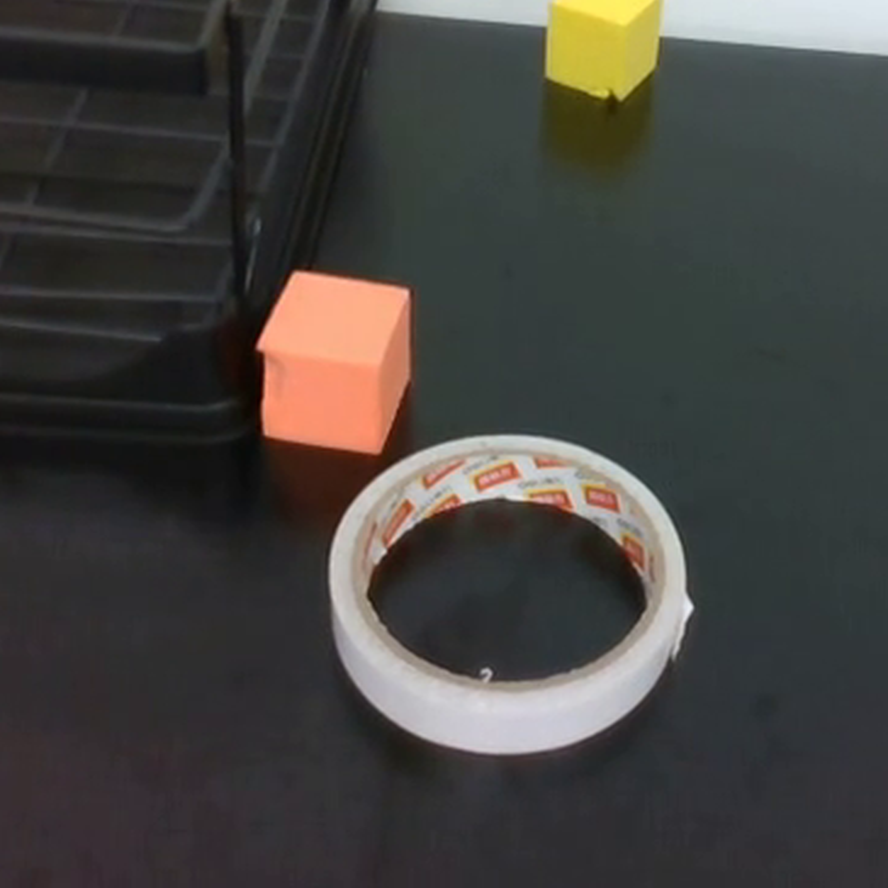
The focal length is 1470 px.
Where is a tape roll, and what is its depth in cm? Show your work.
Location: (485, 716)
Opposite edges: (334, 619), (684, 569)
Apparent size = √((684 - 334)² + (619 - 569)²) = 354 px
Actual size ≈ 9.5 cm
Distance = focal length · actual size / apparent size = 1470 · 9.5 / 354 = 39.4 cm
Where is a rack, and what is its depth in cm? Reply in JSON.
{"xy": [66, 249], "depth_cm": 49.6}
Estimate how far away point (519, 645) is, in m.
0.409
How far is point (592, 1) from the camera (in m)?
0.621
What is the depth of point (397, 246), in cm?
53.9
